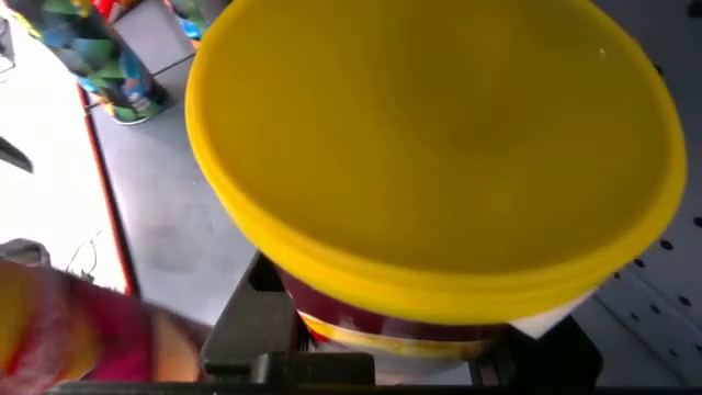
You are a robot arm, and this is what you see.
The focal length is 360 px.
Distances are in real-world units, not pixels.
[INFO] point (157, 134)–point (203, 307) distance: 22cm
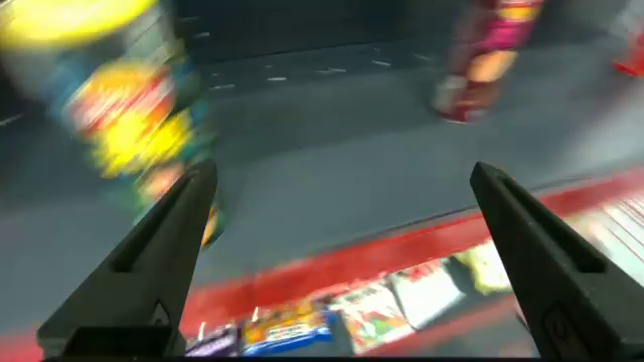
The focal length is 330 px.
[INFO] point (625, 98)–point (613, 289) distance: 60cm
